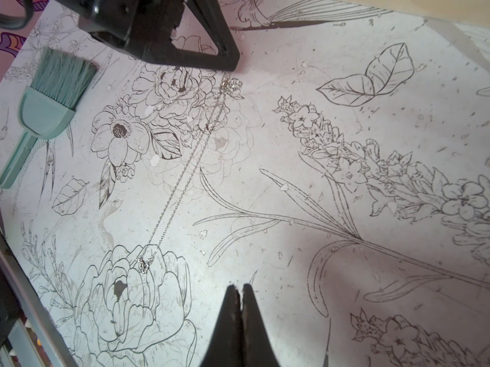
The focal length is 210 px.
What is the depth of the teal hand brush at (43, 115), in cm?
26.8
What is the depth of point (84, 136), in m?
0.253
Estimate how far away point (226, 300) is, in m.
0.083
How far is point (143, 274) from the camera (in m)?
0.184
